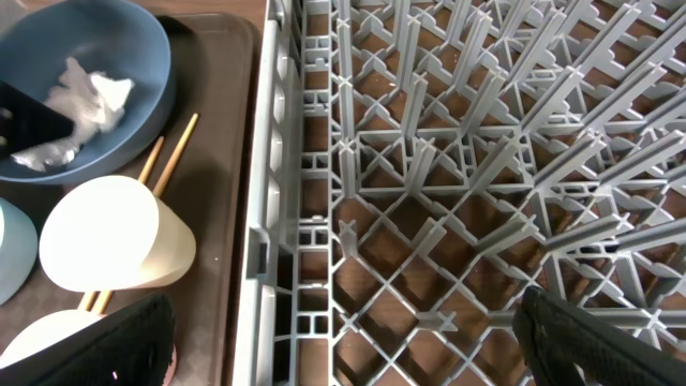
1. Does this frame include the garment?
no
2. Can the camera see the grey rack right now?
yes
